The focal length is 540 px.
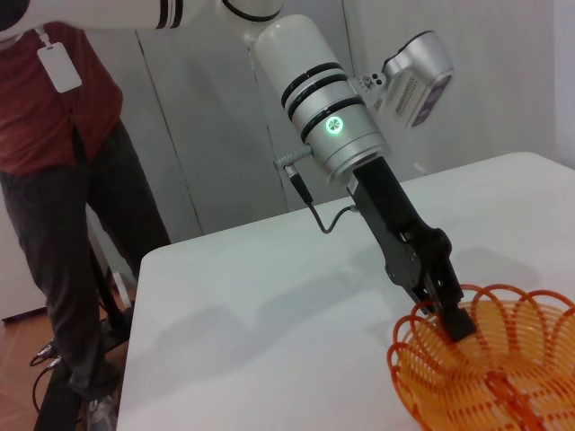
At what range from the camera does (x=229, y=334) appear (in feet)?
1.821

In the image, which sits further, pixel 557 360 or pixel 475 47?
pixel 475 47

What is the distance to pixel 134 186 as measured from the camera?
4.651ft

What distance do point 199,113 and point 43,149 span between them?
838 mm

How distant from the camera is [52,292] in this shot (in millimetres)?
1348

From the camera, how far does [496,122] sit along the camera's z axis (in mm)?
1038

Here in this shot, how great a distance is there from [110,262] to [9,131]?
1040mm

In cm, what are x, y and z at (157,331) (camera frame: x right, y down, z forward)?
(-14.5, 12.2, 58.3)

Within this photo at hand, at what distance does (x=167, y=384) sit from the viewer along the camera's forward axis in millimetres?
502

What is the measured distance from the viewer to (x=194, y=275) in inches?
26.78

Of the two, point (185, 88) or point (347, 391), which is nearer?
point (347, 391)

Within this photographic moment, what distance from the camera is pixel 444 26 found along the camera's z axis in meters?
1.175

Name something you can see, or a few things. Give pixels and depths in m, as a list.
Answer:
- basket [485, 376]: 0.402 m

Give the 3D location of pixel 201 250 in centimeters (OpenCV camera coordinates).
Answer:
(-12.4, 4.5, 73.7)

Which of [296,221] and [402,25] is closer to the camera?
[296,221]

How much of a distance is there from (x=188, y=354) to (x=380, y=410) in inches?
8.01

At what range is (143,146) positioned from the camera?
196.9 cm

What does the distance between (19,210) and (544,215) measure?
1068mm
